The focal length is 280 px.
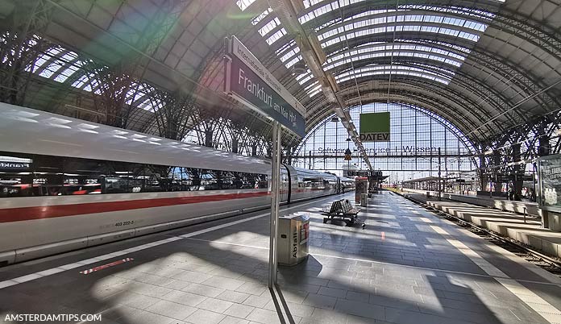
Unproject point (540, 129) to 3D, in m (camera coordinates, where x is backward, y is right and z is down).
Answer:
(-31.41, 29.30, -3.68)

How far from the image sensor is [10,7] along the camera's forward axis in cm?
1368

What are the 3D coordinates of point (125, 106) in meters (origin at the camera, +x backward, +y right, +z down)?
(-30.69, -17.09, -6.08)

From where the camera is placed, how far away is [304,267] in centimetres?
553

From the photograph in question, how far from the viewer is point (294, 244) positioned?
18.6ft

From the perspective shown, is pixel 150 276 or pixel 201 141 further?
pixel 201 141

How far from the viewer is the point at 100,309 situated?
361 centimetres

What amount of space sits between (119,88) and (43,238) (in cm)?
1451

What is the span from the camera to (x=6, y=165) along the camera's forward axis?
5305mm

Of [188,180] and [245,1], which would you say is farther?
[245,1]

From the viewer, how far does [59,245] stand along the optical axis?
5.98 meters

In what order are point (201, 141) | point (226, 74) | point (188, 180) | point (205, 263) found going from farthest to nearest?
point (201, 141)
point (188, 180)
point (205, 263)
point (226, 74)

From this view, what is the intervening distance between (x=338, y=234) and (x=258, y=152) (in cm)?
3675

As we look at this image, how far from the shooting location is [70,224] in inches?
248

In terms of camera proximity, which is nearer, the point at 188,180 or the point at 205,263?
the point at 205,263

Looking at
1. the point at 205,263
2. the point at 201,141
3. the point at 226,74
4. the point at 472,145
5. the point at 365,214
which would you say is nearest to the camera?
the point at 226,74

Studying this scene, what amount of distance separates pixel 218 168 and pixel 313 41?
6561 mm

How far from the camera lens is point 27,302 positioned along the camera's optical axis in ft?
12.2

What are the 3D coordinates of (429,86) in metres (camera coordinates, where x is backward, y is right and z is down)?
(-42.97, 22.93, -11.62)

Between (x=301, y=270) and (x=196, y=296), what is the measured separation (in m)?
2.09

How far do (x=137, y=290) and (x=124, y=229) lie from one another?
3.96 m

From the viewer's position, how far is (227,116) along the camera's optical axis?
33.1 m

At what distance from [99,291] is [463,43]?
33607 mm
